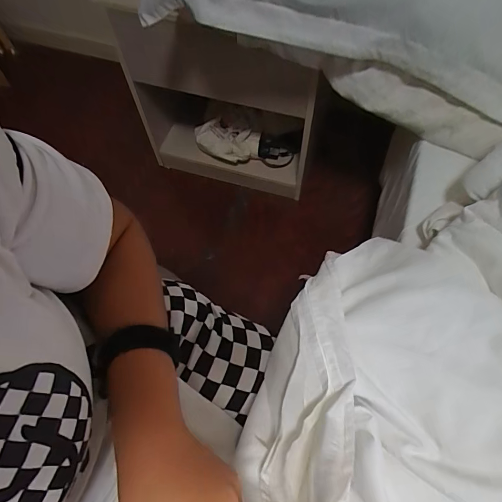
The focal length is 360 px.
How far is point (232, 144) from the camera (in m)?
1.07
